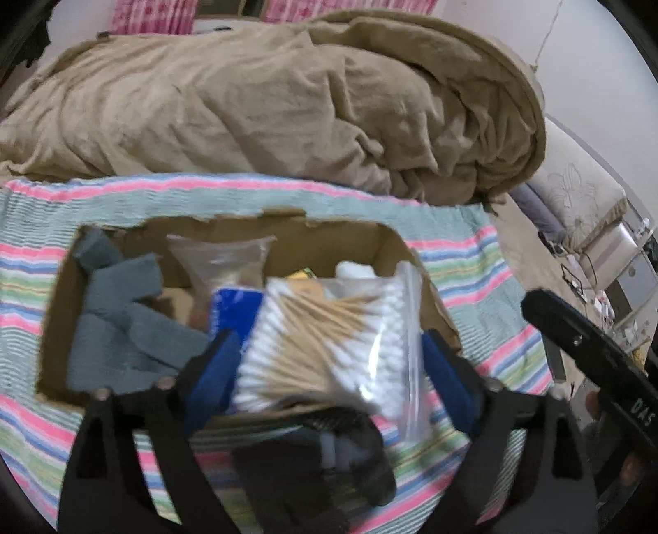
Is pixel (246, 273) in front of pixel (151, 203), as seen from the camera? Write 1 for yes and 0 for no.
1

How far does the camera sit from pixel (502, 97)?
~0.262 metres

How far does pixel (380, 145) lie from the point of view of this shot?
~0.324 metres

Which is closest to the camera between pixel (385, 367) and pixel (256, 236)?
pixel (385, 367)

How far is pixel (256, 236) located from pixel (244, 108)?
~0.185 metres

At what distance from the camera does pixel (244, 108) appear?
~0.243 metres

